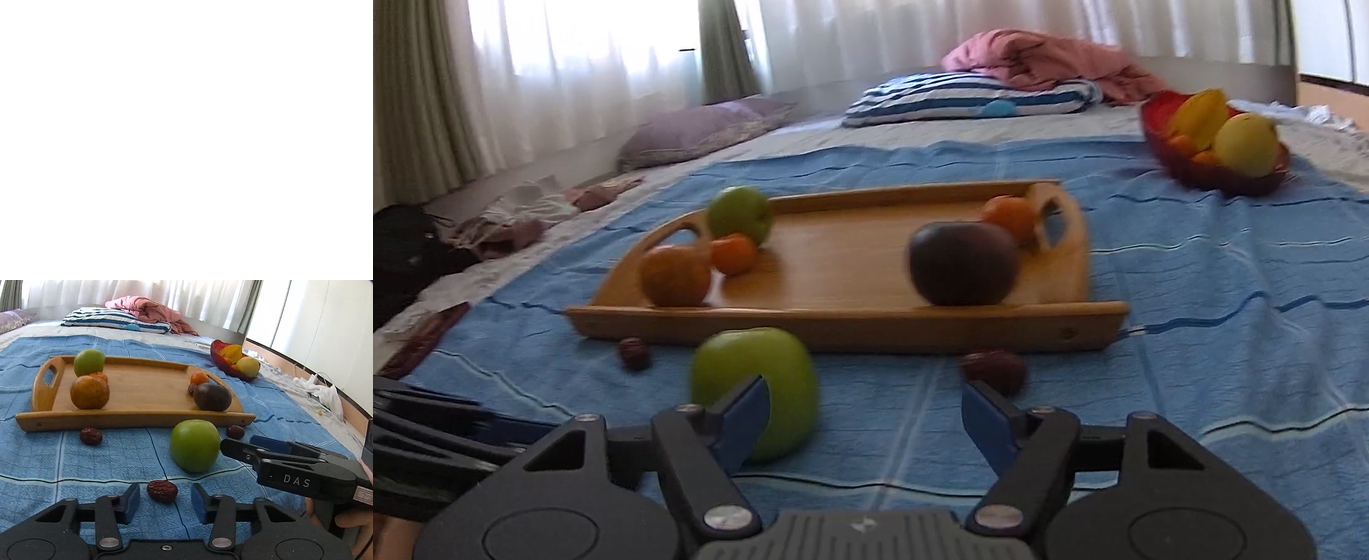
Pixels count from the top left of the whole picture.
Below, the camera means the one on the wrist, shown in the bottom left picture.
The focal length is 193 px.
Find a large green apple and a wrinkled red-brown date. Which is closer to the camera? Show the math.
Large green apple: at (195, 445), depth: about 19.0 cm
Wrinkled red-brown date: at (162, 488), depth: about 16.8 cm
Comparison: 16.8 < 19.0
Closer: wrinkled red-brown date
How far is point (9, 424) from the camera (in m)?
0.19
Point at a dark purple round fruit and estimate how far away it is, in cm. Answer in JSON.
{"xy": [212, 397], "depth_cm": 29.0}
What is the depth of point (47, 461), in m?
0.17
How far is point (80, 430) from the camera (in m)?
0.22
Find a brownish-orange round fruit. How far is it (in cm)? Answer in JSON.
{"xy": [90, 392], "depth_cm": 21.4}
